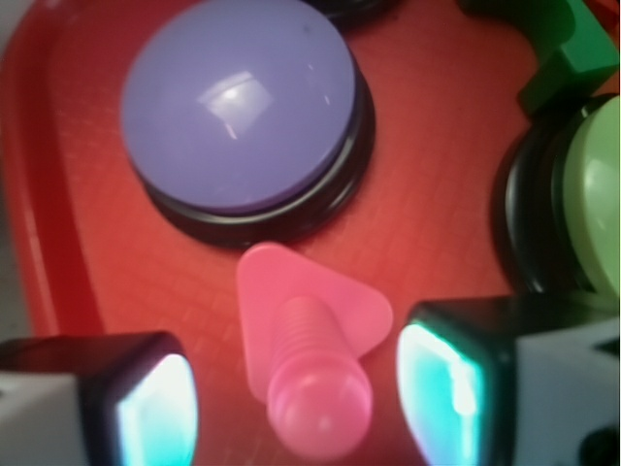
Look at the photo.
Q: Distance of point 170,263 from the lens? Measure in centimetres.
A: 11.8 cm
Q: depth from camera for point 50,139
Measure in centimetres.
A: 13.0 cm
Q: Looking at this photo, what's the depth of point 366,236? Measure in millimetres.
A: 110 mm
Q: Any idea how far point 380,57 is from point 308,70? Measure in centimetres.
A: 5.0 cm
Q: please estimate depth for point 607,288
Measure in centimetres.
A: 7.1 cm
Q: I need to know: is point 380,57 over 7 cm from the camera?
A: Yes
